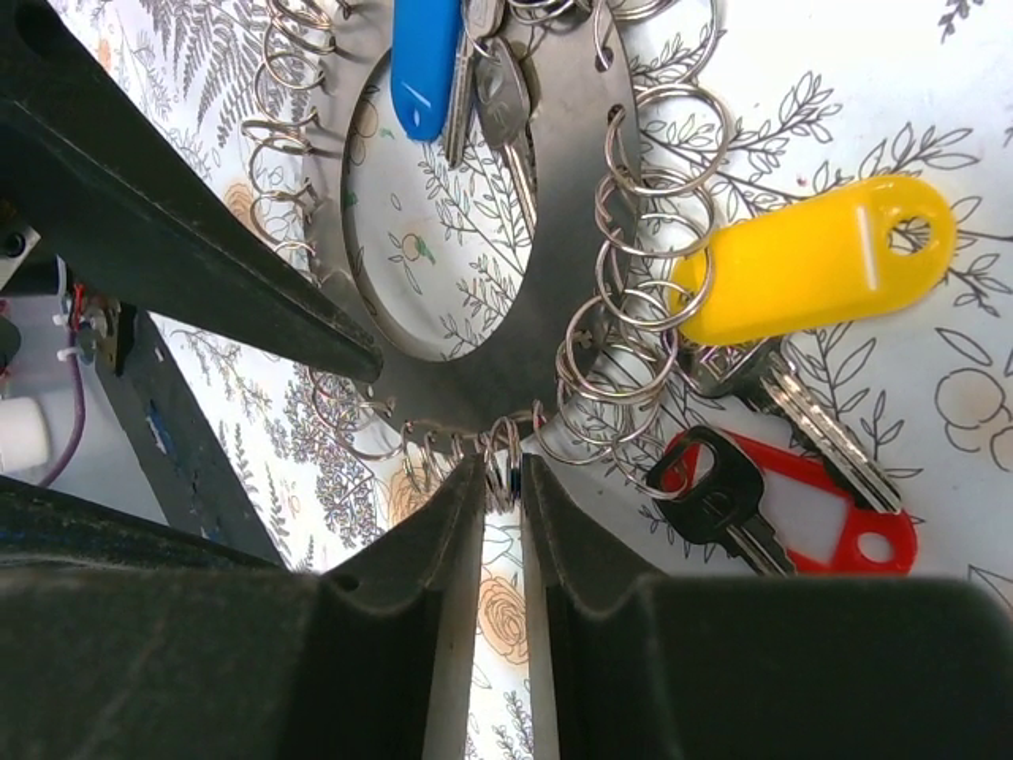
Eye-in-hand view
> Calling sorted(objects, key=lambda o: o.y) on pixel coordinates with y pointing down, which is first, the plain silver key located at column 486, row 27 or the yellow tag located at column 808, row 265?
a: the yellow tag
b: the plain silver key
b: the plain silver key
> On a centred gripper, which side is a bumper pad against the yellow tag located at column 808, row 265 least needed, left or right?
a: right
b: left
b: left
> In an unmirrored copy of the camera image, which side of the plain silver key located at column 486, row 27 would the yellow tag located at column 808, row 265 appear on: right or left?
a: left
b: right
b: right
